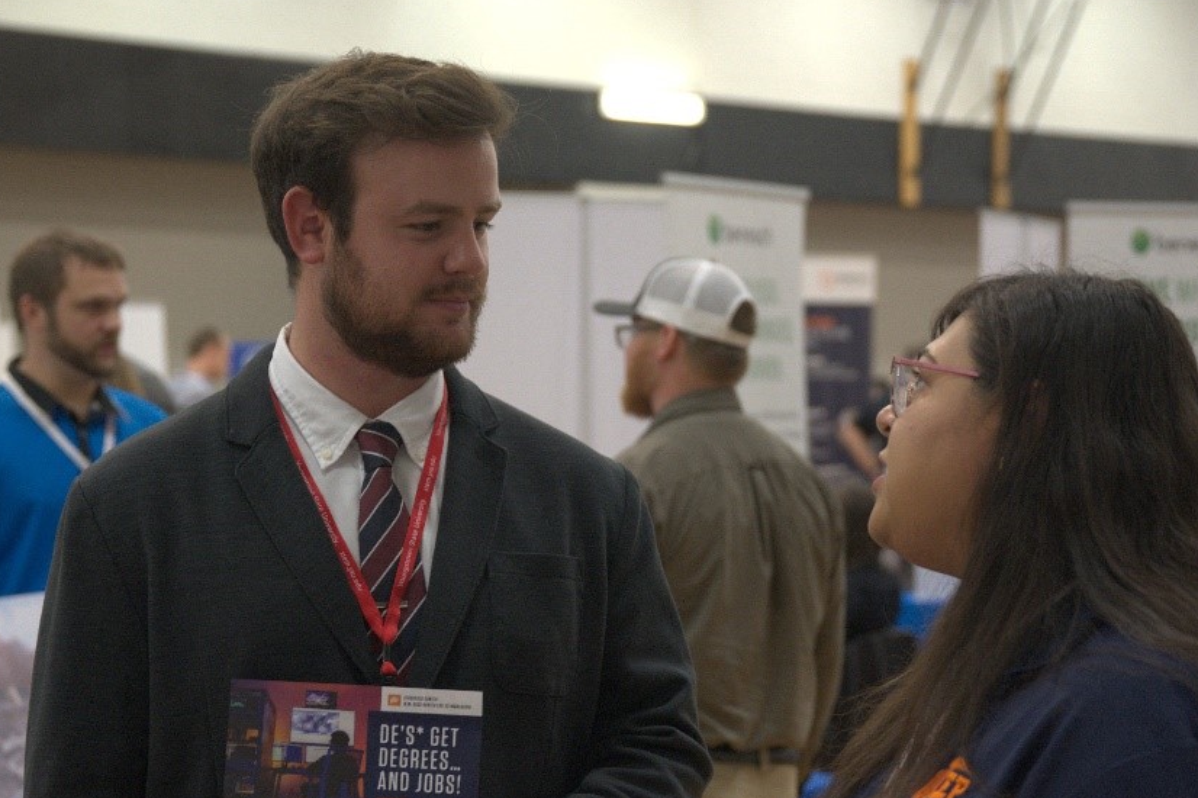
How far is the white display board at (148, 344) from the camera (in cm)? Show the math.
Endpoints: (154, 301), (158, 374)
Physical span: about 37.8 cm
Apparent span = sqrt((158 - 154)^2 + (374 - 301)^2) = 73 px
Focal length: about 1940 px
Depth = focal length * physical span / apparent span = 1940 * 37.8 / 73 = 1004.5 cm
